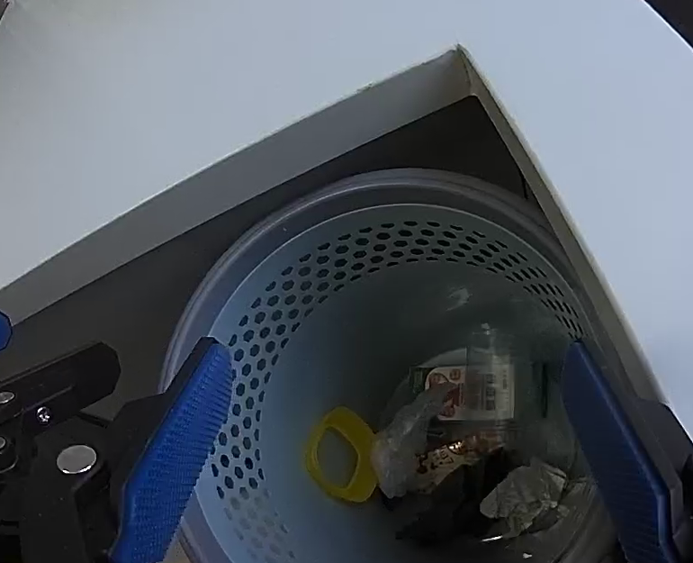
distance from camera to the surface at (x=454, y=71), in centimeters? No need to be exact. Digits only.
26

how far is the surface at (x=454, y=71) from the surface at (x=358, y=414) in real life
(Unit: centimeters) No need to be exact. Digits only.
33

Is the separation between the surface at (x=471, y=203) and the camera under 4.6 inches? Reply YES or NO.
NO

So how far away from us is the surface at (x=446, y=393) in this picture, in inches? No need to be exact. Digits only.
19

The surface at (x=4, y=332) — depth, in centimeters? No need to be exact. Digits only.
22

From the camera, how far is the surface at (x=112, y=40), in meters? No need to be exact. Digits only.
0.39

